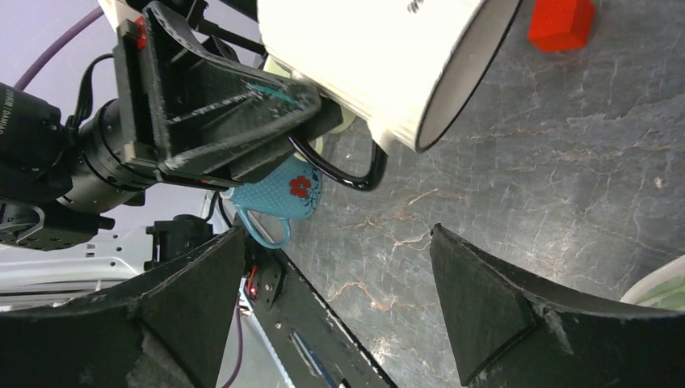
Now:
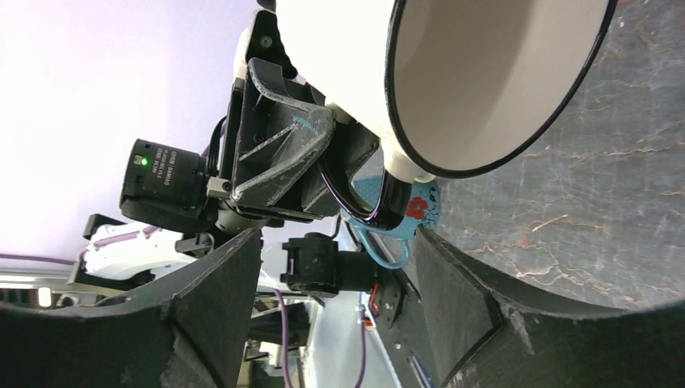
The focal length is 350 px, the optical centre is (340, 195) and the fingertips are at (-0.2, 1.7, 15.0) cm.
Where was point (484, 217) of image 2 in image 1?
[365, 194]
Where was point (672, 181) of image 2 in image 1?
[513, 159]
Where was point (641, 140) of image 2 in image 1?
[493, 127]
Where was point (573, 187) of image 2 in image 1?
[443, 165]
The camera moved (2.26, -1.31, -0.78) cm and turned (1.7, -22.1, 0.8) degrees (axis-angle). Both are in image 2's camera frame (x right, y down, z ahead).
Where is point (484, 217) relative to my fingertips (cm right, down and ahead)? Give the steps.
Match in image 1: (365, 194)
Lens distortion: small
With the camera's turn undone = (365, 194) rotated by (-1.7, 22.1, -0.8) degrees = (512, 204)
Shift in x = 512 − 484 = 28 px
Pixels from centre = 512 − 340 = 172 px
Depth = (focal length × move right − pixels from centre × move ahead) ÷ shift = (350 × 2.26 − 172 × (-0.78)) ÷ 28 = (791 − (-134.16)) ÷ 28 = 925.16 ÷ 28 = 33.0 cm
Right of the camera = (x − centre x) × depth ÷ focal length = (484 − 340) × 33.0 ÷ 350 = 13.6 cm
Down from the camera = (y − centre y) × depth ÷ focal length = (217 − 195) × 33.0 ÷ 350 = 2.1 cm
From the fingertips = (right, down, depth) − fingertips = (13.6, 2.1, 33.0) − (-0.2, 1.7, 15.0) = (13.8, 0.4, 18.0) cm
Between the fingers? no
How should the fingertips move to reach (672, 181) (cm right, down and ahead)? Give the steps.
Match in image 1: (513, 159)
Lens distortion: small
With the camera's turn undone = (513, 159) rotated by (-1.7, 22.1, -0.8) degrees = (732, 154)
Shift in x = 732 − 672 = 60 px
Pixels from centre = 732 − 340 = 392 px
Depth = (focal length × move right − pixels from centre × move ahead) ÷ shift = (350 × 2.26 − 392 × (-0.78)) ÷ 60 = (791 − (-305.76)) ÷ 60 = 1096.76 ÷ 60 = 18.3 cm
Right of the camera = (x − centre x) × depth ÷ focal length = (672 − 340) × 18.3 ÷ 350 = 17.4 cm
Down from the camera = (y − centre y) × depth ÷ focal length = (181 − 195) × 18.3 ÷ 350 = -0.7 cm
From the fingertips = (right, down, depth) − fingertips = (17.4, -0.7, 18.3) − (-0.2, 1.7, 15.0) = (17.6, -2.4, 3.3) cm
Between the fingers? no
